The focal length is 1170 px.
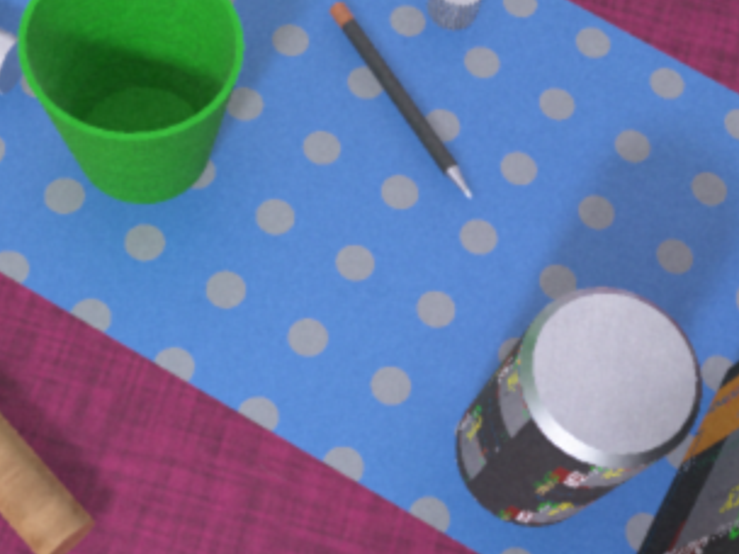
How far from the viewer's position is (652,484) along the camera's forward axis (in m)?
0.516

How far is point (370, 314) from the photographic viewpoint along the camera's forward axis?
530 millimetres

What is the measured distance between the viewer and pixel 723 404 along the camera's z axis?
511 mm

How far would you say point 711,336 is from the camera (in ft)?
1.796

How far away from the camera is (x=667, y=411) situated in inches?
15.72

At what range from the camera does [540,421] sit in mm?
395

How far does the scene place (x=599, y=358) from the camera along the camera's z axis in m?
0.404
